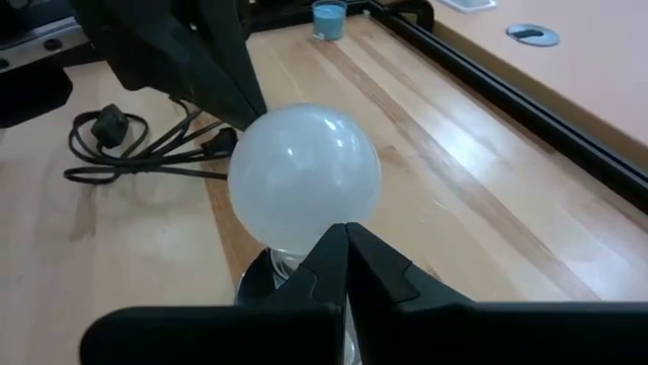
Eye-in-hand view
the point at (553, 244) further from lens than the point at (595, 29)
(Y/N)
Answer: N
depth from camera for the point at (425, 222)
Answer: Looks like 27.1 cm.
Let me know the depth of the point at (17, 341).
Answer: Around 20.7 cm.
